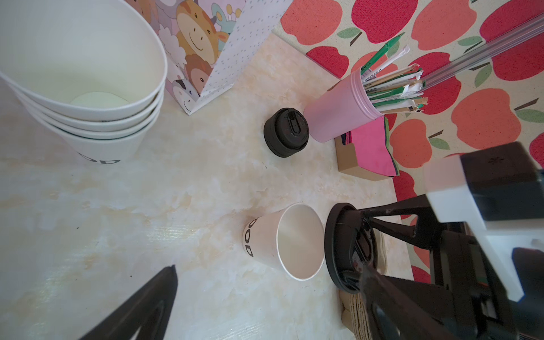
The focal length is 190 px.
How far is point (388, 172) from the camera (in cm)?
57.7
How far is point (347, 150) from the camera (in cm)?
50.8
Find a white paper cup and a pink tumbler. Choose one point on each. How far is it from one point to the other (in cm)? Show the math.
White paper cup: pixel (80, 50), depth ~ 15.6 cm
Pink tumbler: pixel (342, 110), depth ~ 40.8 cm
Difference in the image plane ~ 31.5 cm
Depth difference = 40.8 - 15.6 = 25.2 cm
Straight-line distance = sqrt(difference in the image plane**2 + depth difference**2) = sqrt(31.5**2 + 25.2**2) = 40.3 cm
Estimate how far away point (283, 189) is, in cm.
39.0
